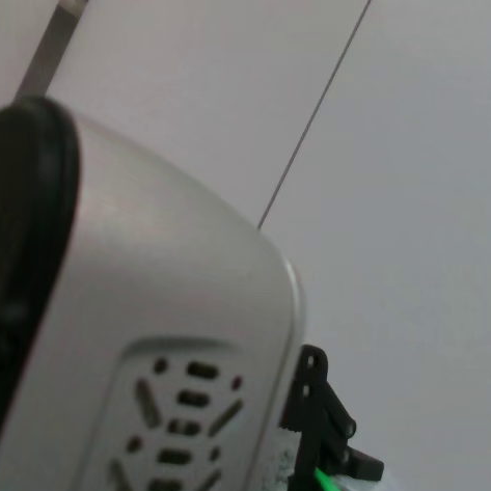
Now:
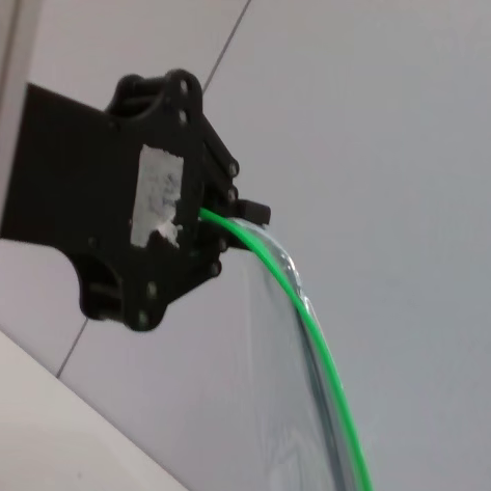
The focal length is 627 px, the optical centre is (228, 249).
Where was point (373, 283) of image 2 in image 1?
[456, 388]
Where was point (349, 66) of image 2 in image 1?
[418, 168]
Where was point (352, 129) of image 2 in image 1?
[425, 229]
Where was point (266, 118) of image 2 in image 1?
[336, 218]
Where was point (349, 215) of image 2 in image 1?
[426, 316]
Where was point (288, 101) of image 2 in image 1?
[358, 201]
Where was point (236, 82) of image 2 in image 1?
[305, 183]
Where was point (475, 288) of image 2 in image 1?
out of view
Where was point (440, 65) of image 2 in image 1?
out of view
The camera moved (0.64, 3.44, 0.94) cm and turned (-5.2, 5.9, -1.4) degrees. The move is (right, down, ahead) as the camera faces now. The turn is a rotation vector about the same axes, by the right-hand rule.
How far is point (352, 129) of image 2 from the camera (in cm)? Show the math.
Same point in image 1: (425, 229)
Lens distortion: small
Without the rotation = (425, 229) rotated by (5.2, -5.9, 1.4) degrees = (358, 177)
Shift in y = 177 - 129 = 48 px
Pixels from centre = 177 - 249 = -72 px
Depth = (focal length * move down - pixels from centre * move ahead) / shift = (627 * 3.44 - (-72) * 0.94) / 48 = (2156.88 - (-67.68)) / 48 = 2224.56 / 48 = 46.3 cm
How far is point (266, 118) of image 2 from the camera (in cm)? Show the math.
Same point in image 1: (336, 218)
Lens distortion: small
Without the rotation = (336, 218) rotated by (5.2, -5.9, 1.4) degrees = (272, 163)
Shift in y = 163 - 118 = 45 px
Pixels from centre = 163 - 249 = -86 px
Depth = (focal length * move down - pixels from centre * move ahead) / shift = (627 * 3.44 - (-86) * 0.94) / 45 = (2156.88 - (-80.84)) / 45 = 2237.72 / 45 = 49.7 cm
